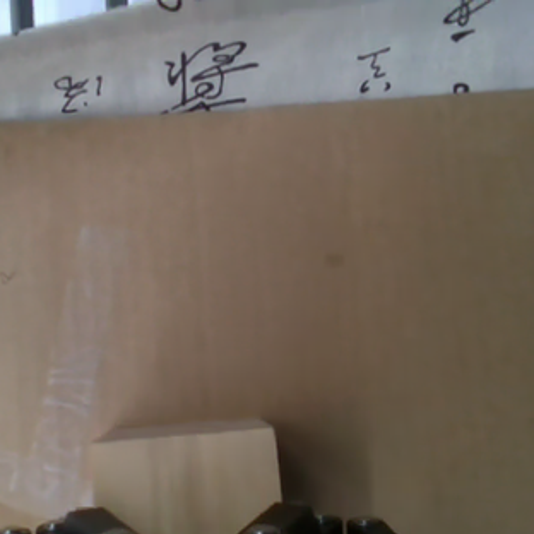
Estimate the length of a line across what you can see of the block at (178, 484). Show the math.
True span ~ 4.9 cm
Endpoints: (94, 490), (279, 478)
Span in the image = sqrt((279 - 94)**2 + (490 - 478)**2) = 185 px
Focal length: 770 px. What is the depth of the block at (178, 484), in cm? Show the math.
Distance = focal length * true span / span in the image = 770 * 4.9 / 185 = 20.4 cm
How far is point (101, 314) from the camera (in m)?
0.300
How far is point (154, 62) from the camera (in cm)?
31.0
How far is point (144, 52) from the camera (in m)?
0.306
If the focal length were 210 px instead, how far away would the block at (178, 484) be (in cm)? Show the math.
Distance = focal length * true span / span in the image = 210 * 4.9 / 185 = 5.6 cm
